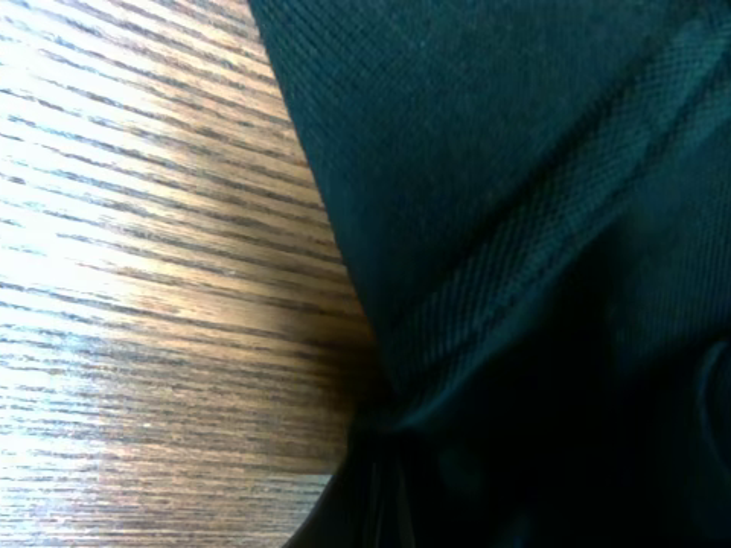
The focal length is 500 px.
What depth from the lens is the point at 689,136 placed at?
9.2cm

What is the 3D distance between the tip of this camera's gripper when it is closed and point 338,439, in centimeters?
1.0

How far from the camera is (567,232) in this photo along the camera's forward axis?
90 millimetres

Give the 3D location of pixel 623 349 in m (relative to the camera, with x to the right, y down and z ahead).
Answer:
(0.056, 0.016, 0.104)

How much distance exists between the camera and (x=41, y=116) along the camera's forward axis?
0.07 m

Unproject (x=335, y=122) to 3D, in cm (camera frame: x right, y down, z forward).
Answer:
(-0.5, -2.5, 8.3)

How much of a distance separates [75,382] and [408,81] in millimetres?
73

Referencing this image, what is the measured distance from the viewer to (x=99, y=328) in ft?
0.26

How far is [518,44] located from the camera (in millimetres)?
84

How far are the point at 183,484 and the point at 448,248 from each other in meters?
0.06

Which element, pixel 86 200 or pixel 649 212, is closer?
pixel 86 200

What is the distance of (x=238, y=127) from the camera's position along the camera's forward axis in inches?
3.10

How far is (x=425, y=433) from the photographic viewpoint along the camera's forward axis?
9.7cm

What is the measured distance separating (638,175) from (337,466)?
0.267 feet

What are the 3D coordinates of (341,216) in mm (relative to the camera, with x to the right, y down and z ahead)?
(-4, -10, 88)

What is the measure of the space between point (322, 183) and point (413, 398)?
0.141 ft

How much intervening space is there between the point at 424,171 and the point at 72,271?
59 mm

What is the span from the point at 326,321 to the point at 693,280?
7.9cm

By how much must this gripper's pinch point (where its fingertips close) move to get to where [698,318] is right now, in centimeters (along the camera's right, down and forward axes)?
(6.9, -2.4, 0.9)

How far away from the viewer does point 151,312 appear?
0.266 feet

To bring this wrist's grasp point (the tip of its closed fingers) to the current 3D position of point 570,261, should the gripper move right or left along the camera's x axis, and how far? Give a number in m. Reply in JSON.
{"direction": "right", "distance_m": 0.036}

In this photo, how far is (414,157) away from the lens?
8.8cm
